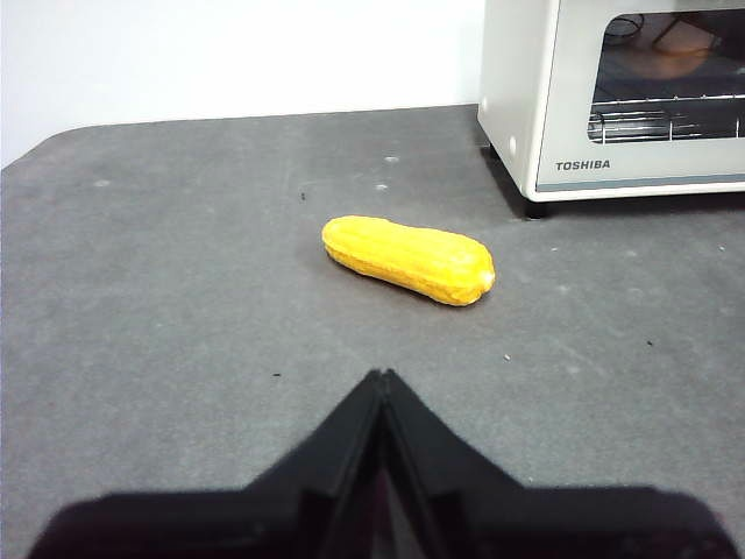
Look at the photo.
I'm the arm. In my wrist camera, how far is the oven at 616,93 above or below where I'm pointing (mm)?

63 up

how far do the fingers have to go forward to get to the oven at 616,93
[mm]

294

Find the left/right offset of the oven at 616,93 relative to the tips of the gripper. [mm]

165 to the right

